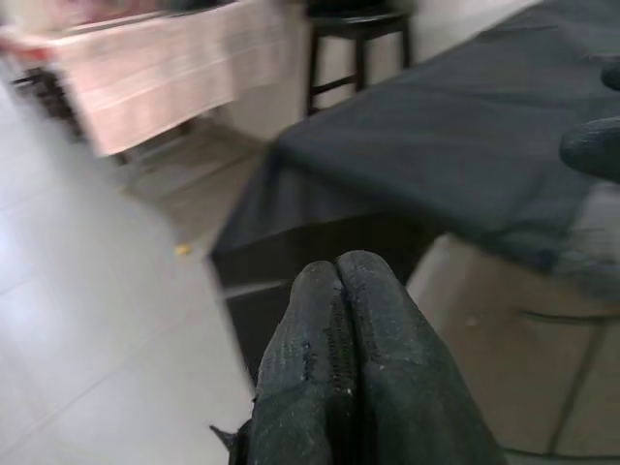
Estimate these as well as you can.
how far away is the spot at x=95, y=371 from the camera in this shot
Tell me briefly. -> The spot at x=95, y=371 sits about 0.893 metres away.
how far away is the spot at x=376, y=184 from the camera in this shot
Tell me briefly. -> The spot at x=376, y=184 sits about 0.271 metres away.
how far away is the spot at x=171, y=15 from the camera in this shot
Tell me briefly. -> The spot at x=171, y=15 sits about 0.721 metres away.
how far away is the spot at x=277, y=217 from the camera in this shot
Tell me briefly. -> The spot at x=277, y=217 sits about 0.337 metres away.
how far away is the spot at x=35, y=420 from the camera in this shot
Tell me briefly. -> The spot at x=35, y=420 sits about 0.816 metres away.
